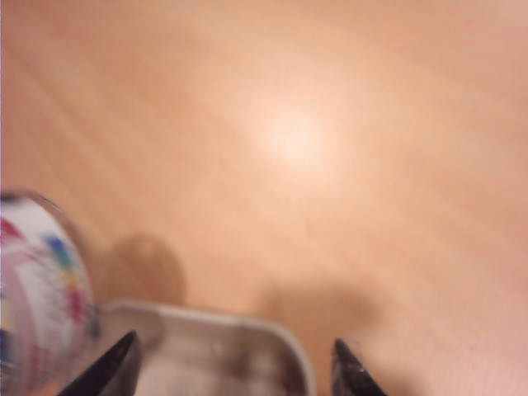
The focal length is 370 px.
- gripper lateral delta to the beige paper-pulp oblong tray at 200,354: 4.4 centimeters left.
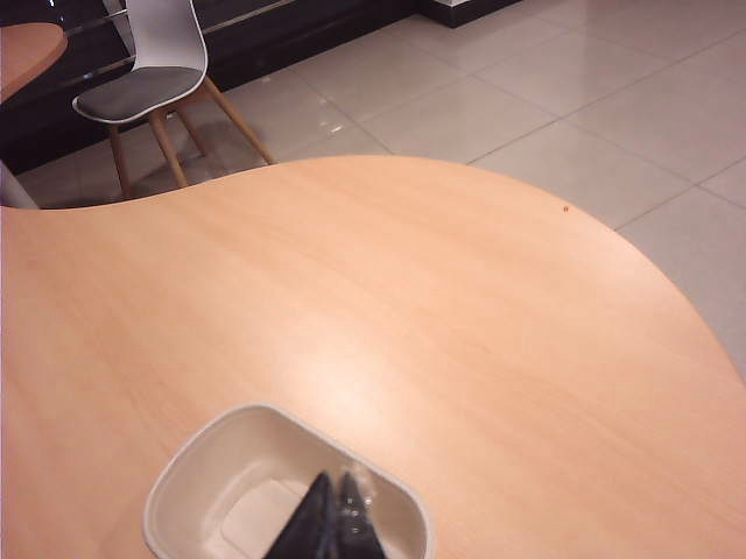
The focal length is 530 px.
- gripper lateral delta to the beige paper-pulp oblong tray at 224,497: 11.0 centimeters left.
